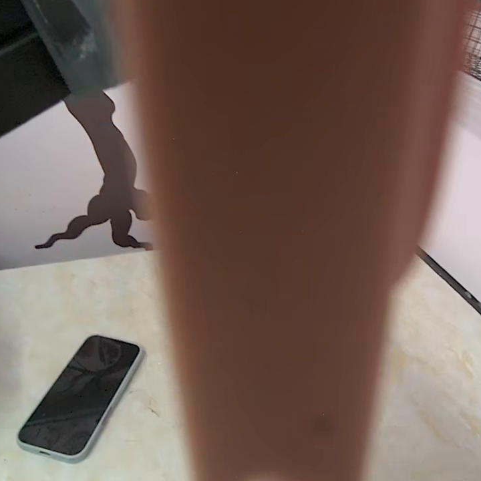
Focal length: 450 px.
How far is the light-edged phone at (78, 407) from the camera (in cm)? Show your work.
Physical span ≈ 14.3 cm
Opposite edges: (45, 454), (125, 342)
Span in pixels = √((125 - 45)² + (454 - 342)²) = 138 px
Distance = focal length × physical span / span in pixels = 450 × 14.3 / 138 = 46.6 cm
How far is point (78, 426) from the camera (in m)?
0.462
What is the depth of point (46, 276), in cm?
65.0
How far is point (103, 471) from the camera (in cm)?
43.7
